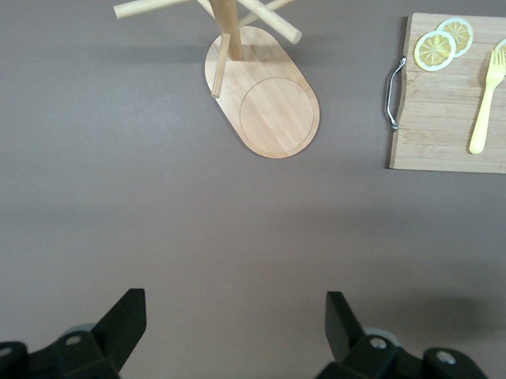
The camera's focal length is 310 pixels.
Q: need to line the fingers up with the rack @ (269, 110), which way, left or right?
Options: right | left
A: right
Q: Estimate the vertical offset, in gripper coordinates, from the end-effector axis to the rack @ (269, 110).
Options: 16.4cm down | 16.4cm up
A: 16.4cm up
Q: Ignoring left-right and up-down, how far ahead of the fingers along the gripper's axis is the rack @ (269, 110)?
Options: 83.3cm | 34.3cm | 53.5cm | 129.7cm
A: 34.3cm
